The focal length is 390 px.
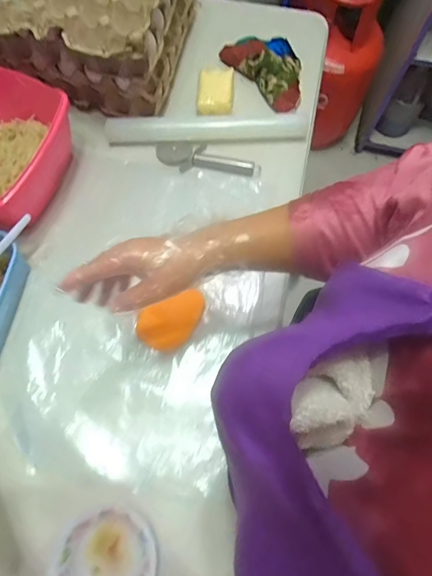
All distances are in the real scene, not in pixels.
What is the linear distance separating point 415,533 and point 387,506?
0.016 metres

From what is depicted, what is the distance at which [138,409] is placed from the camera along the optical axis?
54.2cm

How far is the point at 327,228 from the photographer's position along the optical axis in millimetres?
358

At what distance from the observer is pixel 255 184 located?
652 millimetres

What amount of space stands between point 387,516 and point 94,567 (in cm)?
43.7

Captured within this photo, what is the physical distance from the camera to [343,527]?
157 millimetres

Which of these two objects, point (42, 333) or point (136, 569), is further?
point (42, 333)

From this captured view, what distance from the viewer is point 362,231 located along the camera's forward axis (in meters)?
0.349

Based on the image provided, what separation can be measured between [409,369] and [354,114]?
143.8 centimetres

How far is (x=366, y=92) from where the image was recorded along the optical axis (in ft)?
4.337

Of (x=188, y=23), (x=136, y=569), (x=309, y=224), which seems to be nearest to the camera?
(x=309, y=224)

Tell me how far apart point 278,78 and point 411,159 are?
436mm

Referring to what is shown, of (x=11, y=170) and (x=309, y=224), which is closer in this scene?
(x=309, y=224)

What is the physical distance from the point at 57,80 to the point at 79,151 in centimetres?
11.4

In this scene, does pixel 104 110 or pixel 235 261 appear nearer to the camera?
pixel 235 261

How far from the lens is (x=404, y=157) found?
34.8cm

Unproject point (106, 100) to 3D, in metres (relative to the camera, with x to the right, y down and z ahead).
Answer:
(-0.188, -0.323, 0.669)

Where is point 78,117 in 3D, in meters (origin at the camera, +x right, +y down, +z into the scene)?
(-0.248, -0.309, 0.701)

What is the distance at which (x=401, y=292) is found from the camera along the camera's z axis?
21.2cm

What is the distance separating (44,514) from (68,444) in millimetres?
83

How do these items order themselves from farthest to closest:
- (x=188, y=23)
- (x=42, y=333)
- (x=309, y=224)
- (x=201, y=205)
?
(x=188, y=23), (x=201, y=205), (x=42, y=333), (x=309, y=224)

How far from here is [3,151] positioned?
640 millimetres

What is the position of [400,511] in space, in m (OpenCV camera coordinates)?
(0.077, 0.093, 0.162)
